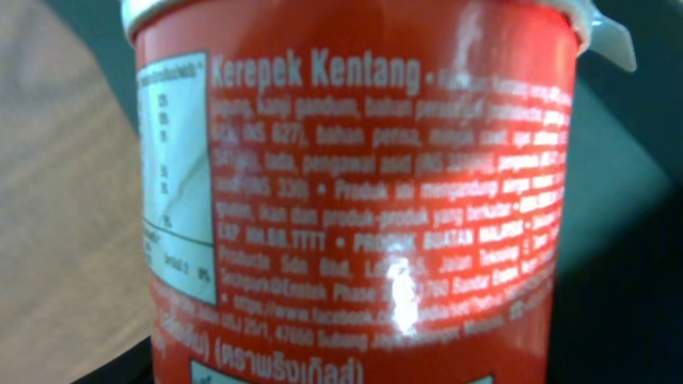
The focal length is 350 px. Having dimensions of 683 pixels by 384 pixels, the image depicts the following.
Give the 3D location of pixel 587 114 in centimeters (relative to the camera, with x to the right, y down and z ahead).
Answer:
(14.3, -4.6, 20.2)

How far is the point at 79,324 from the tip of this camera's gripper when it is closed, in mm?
231

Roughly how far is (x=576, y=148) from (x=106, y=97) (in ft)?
0.961

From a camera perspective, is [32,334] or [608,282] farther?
[32,334]

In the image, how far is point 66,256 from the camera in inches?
9.00

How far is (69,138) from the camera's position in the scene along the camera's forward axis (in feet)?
0.730

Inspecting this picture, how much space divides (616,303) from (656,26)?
16.4cm

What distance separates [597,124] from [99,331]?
1.124ft

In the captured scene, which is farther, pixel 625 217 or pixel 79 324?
pixel 79 324

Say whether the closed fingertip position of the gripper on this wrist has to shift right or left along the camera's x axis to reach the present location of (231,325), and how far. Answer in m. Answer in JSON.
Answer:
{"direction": "left", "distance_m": 0.016}

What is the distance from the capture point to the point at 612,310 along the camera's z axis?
0.696 ft

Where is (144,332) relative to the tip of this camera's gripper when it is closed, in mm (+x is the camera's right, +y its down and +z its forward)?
(-132, 60, 134)

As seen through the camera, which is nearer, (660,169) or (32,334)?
(660,169)

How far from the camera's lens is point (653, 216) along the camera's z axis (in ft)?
0.675

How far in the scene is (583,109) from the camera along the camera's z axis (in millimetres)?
202

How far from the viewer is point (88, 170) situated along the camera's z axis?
223 mm

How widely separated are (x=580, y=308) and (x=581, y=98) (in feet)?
0.422

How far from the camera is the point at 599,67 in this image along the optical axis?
19.9 cm

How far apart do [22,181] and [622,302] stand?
1.284 feet

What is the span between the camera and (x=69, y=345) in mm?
233

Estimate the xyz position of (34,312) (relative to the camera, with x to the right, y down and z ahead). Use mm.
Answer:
(-210, 81, 233)

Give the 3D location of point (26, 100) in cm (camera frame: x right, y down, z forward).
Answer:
(-20.6, -5.9, 22.2)

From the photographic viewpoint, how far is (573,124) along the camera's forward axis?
204 millimetres

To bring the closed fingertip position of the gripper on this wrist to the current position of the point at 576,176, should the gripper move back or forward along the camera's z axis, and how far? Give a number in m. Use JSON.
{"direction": "forward", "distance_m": 0.111}

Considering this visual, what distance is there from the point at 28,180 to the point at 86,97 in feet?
0.226
